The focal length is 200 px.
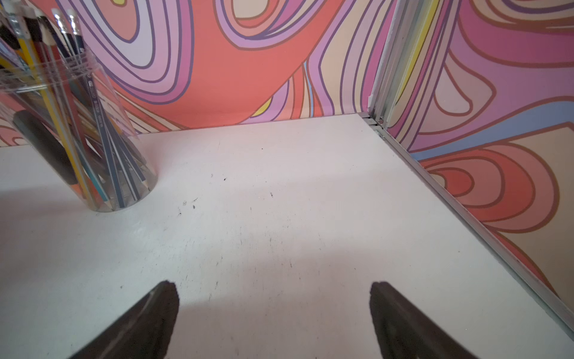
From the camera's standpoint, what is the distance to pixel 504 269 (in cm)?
19.4

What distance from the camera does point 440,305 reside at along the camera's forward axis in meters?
0.17

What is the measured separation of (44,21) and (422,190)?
1.377 ft

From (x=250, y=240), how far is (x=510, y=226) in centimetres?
32.3

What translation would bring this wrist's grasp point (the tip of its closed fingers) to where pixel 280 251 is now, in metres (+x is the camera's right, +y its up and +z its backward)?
(0.003, -0.020, -0.114)

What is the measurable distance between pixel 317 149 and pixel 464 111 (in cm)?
21.3

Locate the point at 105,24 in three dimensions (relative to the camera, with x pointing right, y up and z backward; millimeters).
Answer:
(-264, 222, -309)

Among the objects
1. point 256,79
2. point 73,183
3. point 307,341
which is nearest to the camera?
point 307,341

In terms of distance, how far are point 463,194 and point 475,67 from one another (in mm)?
164

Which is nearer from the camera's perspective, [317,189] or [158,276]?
[158,276]

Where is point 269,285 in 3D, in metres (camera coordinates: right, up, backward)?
(-0.007, -0.092, -0.186)

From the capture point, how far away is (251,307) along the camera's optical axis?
0.569ft

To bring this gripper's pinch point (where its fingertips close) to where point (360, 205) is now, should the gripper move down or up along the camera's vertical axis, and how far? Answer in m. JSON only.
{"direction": "up", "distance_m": 0.020}

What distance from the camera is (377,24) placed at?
366mm

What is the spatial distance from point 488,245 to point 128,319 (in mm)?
326

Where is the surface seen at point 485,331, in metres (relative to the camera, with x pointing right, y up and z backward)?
(0.166, -0.113, -0.160)

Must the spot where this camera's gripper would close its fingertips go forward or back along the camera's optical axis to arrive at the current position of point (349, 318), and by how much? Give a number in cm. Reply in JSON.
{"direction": "forward", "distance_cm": 7.2}

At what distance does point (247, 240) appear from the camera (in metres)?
0.22

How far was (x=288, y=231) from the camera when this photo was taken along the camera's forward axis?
0.739 ft

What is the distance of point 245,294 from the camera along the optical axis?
18.1 centimetres

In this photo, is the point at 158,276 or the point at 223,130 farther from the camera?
the point at 223,130

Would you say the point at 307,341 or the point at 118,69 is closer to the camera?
the point at 307,341

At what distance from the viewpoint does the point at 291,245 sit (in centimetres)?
21.4

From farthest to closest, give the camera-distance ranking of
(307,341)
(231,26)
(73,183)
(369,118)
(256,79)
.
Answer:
(369,118)
(256,79)
(231,26)
(73,183)
(307,341)

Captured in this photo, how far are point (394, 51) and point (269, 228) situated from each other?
0.40m

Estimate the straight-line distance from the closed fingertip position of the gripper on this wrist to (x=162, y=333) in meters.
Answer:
0.05

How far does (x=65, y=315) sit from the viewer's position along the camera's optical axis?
170 millimetres
